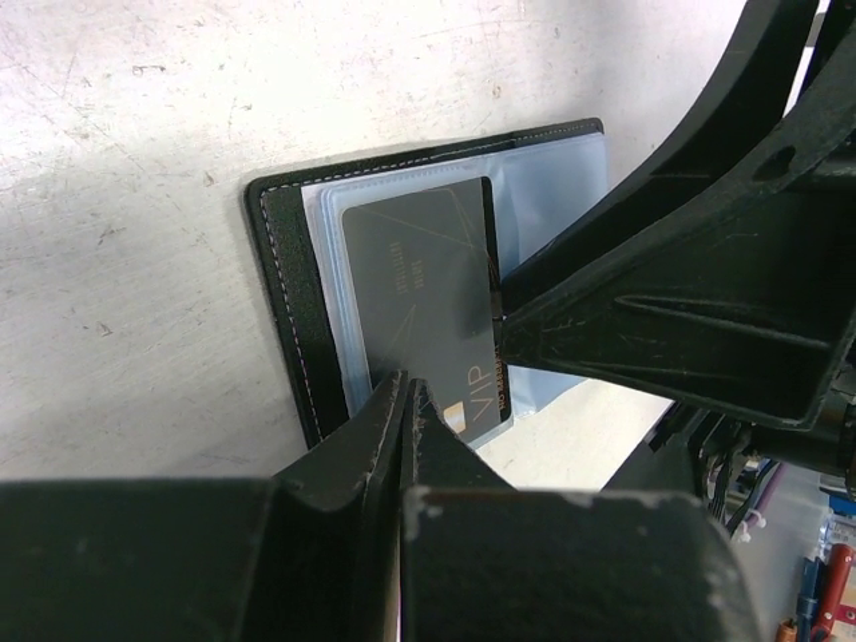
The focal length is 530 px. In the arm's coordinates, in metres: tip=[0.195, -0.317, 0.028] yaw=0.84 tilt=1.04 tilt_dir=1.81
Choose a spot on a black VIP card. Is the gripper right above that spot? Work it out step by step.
Black VIP card: at (423, 246)
Going straight down, the gripper lands at: (379, 380)
Offset right in the image ≈ 0.006 m
Offset up in the image ≈ 0.040 m
Image right, in the arm's axes = (cos(yaw), sin(yaw)) = (cos(0.84), sin(0.84)) = (0.667, 0.745)
Image up, in the arm's axes = (-sin(yaw), cos(yaw)) = (-0.745, 0.667)
Move = offset right × image right + offset up × image up = 0.006 × (0.667, 0.745) + 0.040 × (-0.745, 0.667) = (-0.026, 0.031) m
Goal = tip + move = (0.195, -0.317) + (-0.026, 0.031) = (0.169, -0.286) m
Distance to move = √((-0.026)² + 0.031²) = 0.040 m
Lined up (within 0.02 m)? 0.040 ≥ 0.02, so no
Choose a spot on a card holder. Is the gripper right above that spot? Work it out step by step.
Card holder: at (277, 201)
Going straight down, the gripper lands at: (379, 380)
Offset right in the image ≈ -0.036 m
Offset up in the image ≈ 0.049 m
Image right, in the arm's axes = (cos(yaw), sin(yaw)) = (cos(0.84), sin(0.84)) = (0.667, 0.745)
Image up, in the arm's axes = (-sin(yaw), cos(yaw)) = (-0.745, 0.667)
Move = offset right × image right + offset up × image up = -0.036 × (0.667, 0.745) + 0.049 × (-0.745, 0.667) = (-0.061, 0.006) m
Goal = tip + move = (0.195, -0.317) + (-0.061, 0.006) = (0.134, -0.311) m
Distance to move = √((-0.061)² + 0.006²) = 0.061 m
Lined up (within 0.02 m)? 0.061 ≥ 0.02, so no
